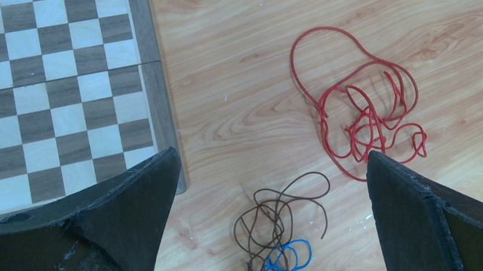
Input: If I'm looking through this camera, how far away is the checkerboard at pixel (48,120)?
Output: About 13.0 inches.
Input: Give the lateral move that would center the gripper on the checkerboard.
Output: Left: 8.9 inches.
